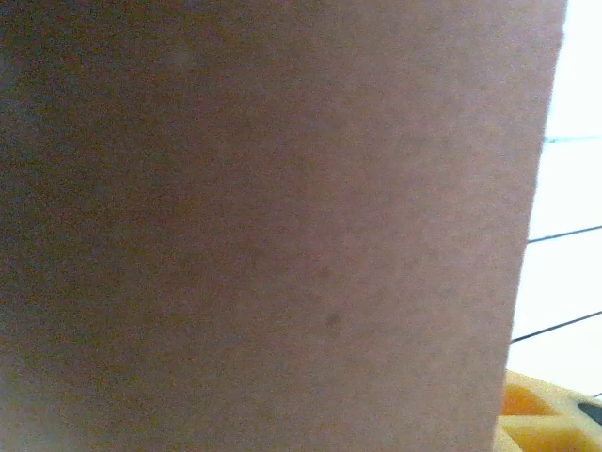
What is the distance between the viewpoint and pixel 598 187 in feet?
1.327

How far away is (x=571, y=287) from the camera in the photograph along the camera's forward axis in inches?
15.82

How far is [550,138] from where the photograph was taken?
0.374 metres

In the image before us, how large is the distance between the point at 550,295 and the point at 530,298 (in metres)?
0.029

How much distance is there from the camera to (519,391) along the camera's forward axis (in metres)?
0.068

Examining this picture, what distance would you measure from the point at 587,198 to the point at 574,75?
12.9cm

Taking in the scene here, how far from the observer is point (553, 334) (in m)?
0.398

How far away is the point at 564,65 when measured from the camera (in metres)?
0.374

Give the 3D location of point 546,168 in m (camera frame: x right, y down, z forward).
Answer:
(0.250, -0.063, 0.376)

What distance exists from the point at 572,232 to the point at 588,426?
0.423m

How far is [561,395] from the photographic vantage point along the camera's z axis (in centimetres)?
6.5

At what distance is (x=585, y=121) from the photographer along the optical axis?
0.390 meters

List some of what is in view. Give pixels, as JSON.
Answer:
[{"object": "cardboard", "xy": [263, 227]}]

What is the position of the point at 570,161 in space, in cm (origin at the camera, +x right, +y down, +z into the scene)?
(28.4, -7.2, 38.7)
